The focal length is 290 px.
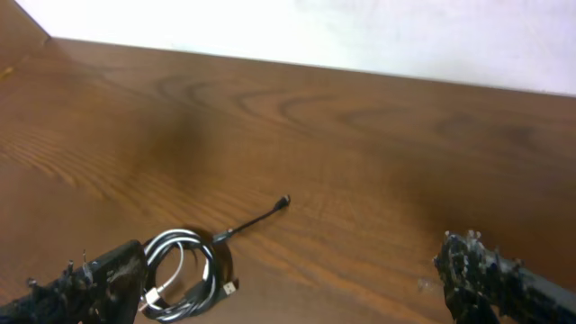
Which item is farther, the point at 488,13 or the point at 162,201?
the point at 162,201

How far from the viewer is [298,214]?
0.389m

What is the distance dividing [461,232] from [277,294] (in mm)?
224

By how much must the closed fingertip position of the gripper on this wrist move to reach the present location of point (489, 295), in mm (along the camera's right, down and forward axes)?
(49, -2, -25)

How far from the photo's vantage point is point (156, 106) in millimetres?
571

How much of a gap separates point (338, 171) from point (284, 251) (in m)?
0.132

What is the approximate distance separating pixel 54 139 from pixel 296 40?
1.714 ft

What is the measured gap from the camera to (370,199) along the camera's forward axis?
378mm

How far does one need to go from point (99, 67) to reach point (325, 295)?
28.41 inches

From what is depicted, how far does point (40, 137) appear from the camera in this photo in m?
0.602

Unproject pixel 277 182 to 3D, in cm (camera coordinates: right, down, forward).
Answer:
(-1.1, 3.1, 42.2)

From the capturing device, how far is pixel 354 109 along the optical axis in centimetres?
46.1

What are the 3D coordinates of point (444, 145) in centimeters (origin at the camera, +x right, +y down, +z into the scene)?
(21.6, -2.0, 39.6)

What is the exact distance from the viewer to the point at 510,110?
40.2 centimetres

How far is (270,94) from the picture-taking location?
1.702 feet

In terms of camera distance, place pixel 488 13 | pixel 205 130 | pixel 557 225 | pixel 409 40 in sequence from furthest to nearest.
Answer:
pixel 205 130 → pixel 409 40 → pixel 488 13 → pixel 557 225

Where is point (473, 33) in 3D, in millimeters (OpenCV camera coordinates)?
(247, -166, 378)

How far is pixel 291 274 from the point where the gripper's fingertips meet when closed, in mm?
276

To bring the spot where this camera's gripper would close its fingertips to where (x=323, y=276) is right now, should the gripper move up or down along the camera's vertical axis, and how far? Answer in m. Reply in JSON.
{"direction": "down", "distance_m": 0.101}

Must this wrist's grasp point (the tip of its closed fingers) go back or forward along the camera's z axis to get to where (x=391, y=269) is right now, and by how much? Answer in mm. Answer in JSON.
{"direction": "forward", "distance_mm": 235}

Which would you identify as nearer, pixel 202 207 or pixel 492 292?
pixel 492 292

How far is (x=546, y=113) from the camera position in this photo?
15.26 inches

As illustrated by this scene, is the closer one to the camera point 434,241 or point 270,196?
point 434,241

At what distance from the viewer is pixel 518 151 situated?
36.8 centimetres

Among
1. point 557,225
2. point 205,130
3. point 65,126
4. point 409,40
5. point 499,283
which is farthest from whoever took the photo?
point 65,126

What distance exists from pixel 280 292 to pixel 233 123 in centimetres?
28.3

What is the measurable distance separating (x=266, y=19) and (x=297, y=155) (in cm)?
24.0
